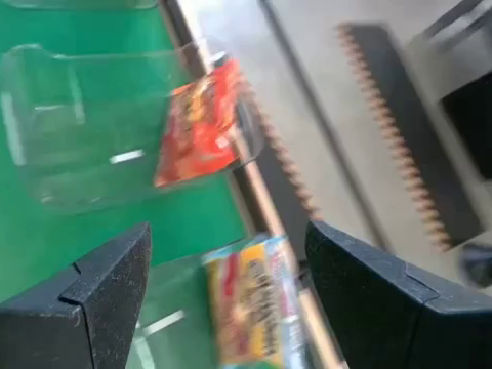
The distance from the gripper fingertips to the pale multicoloured packet at (253, 295) is what? (in cm) Answer: About 25.8cm.
